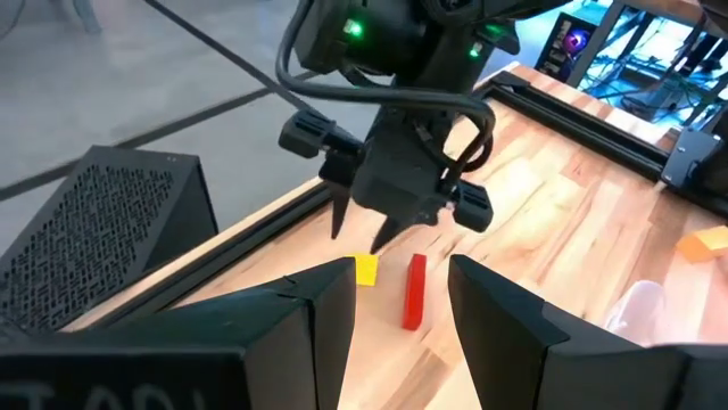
- depth of the cube: 388 millimetres.
- the cube horizontal side vs hand: Left.
